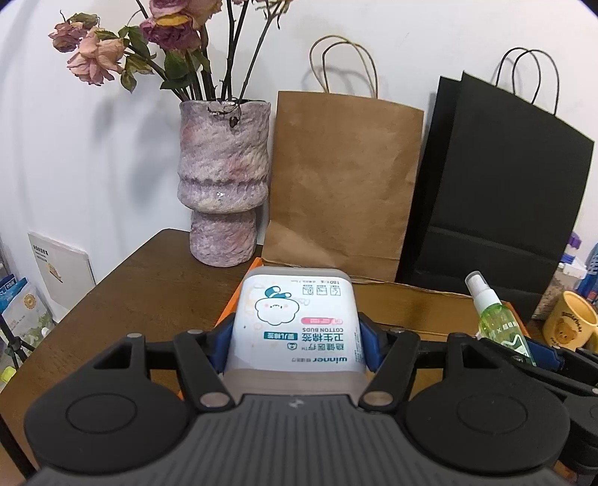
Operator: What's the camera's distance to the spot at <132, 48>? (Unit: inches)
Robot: ~10.3 in
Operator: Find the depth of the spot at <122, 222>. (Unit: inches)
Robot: ~22.2 in
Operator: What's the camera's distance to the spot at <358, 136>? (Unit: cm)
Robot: ~34.1 cm
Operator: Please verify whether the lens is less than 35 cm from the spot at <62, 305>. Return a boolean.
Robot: false
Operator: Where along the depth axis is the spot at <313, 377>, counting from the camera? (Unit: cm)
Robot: ~10.4 cm
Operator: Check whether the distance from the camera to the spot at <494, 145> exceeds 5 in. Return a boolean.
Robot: true
